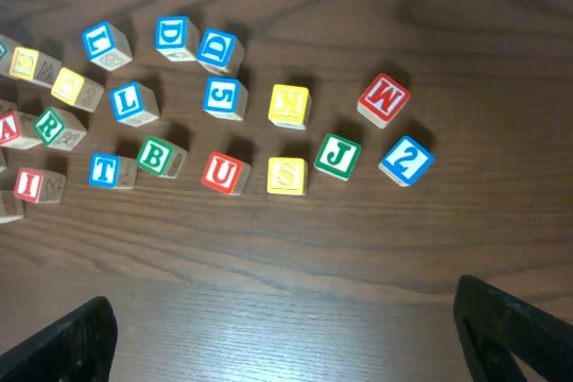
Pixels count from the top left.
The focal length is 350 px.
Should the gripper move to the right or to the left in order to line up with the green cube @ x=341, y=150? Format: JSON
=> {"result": "right"}
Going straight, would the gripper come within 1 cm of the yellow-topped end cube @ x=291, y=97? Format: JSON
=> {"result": false}
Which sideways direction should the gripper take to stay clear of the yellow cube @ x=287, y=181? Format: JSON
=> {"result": "left"}
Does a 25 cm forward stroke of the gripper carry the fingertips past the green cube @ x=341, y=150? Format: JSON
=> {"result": true}
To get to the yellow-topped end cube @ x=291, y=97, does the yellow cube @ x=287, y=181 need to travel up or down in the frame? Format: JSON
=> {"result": "up"}
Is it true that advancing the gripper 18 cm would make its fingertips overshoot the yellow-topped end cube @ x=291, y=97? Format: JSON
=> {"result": false}
